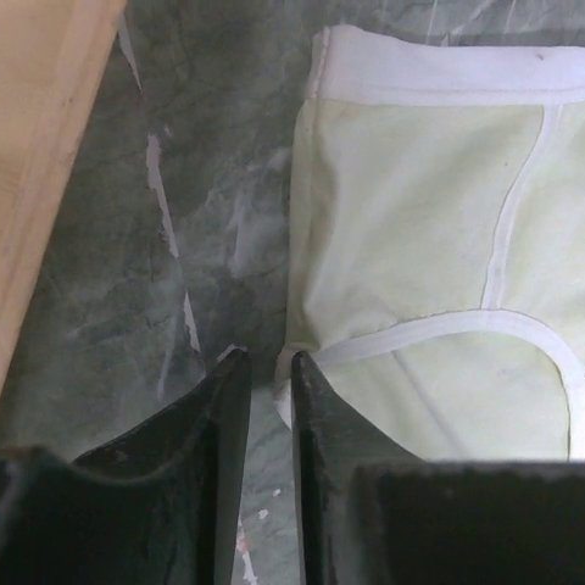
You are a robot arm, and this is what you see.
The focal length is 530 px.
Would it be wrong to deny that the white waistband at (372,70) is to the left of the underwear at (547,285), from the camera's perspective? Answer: Yes.
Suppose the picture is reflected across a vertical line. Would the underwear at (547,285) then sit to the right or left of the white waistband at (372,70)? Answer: Left.
